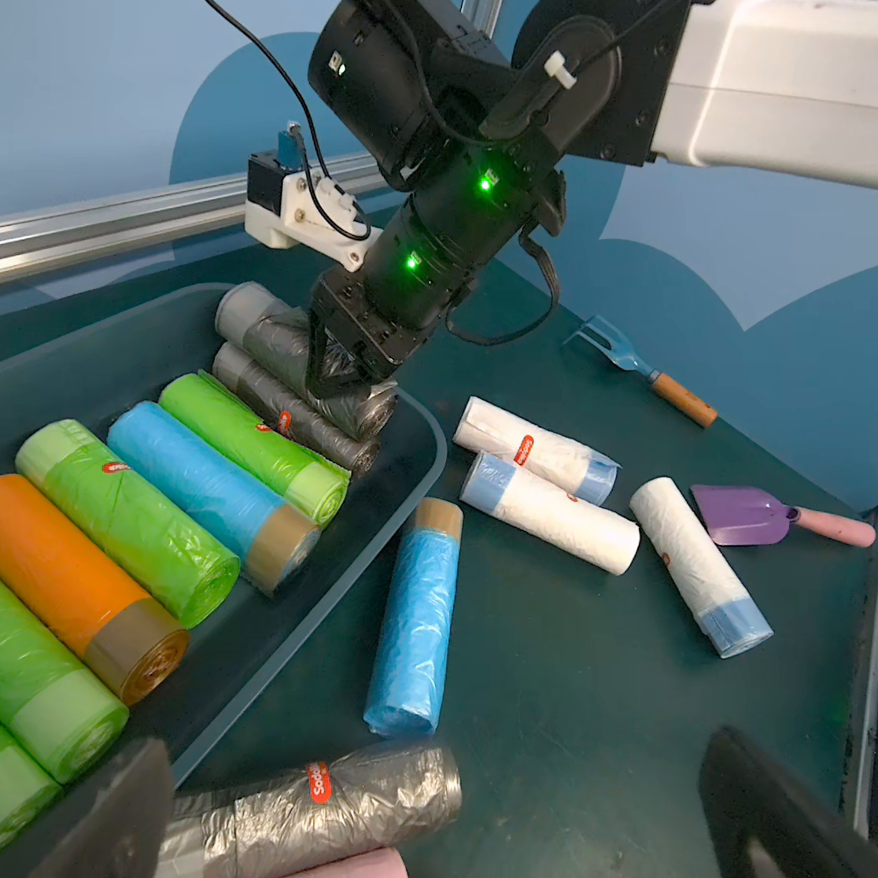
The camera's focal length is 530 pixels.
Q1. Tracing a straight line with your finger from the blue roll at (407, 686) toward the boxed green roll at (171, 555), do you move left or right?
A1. Left.

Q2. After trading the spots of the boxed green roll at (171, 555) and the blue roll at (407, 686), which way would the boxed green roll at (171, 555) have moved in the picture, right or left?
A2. Right.

